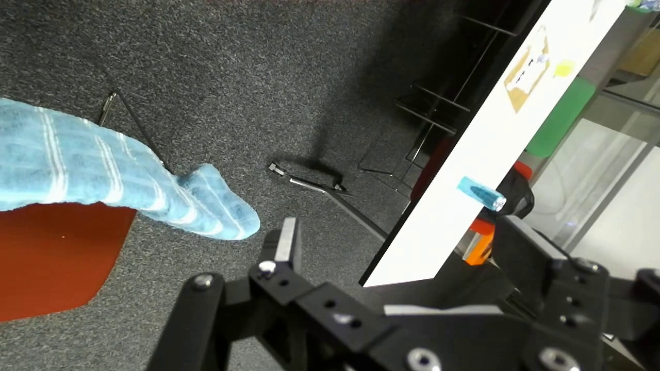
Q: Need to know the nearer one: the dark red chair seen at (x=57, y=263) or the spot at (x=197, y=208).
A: the spot at (x=197, y=208)
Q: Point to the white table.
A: (x=423, y=242)
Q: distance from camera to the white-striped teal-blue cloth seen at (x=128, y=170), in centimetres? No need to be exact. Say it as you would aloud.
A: forty-seven centimetres
